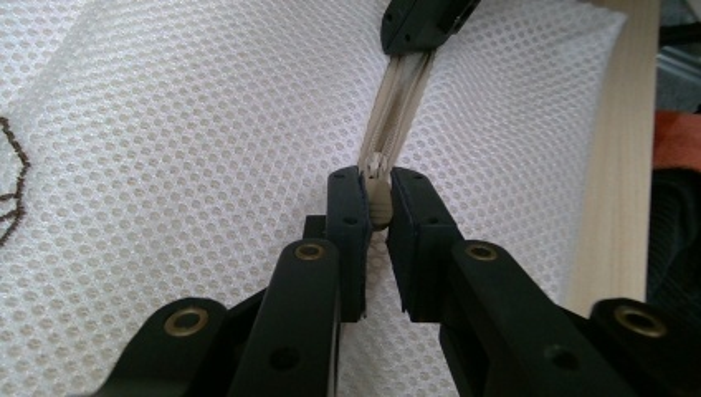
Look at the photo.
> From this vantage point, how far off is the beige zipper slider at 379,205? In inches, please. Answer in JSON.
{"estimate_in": 4.0}
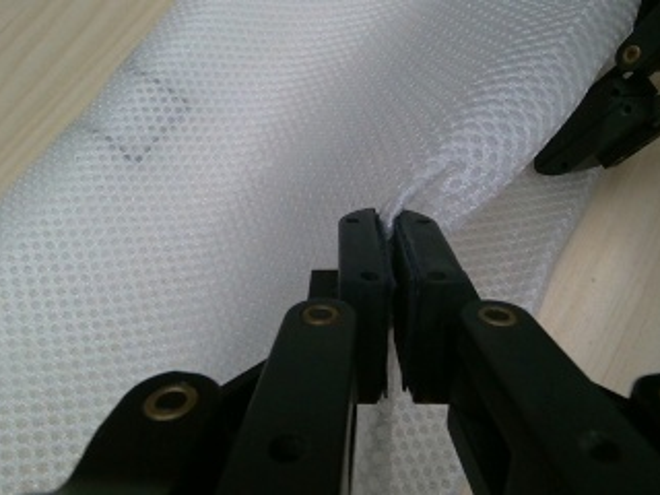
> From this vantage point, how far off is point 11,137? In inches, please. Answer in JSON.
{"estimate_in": 7.7}
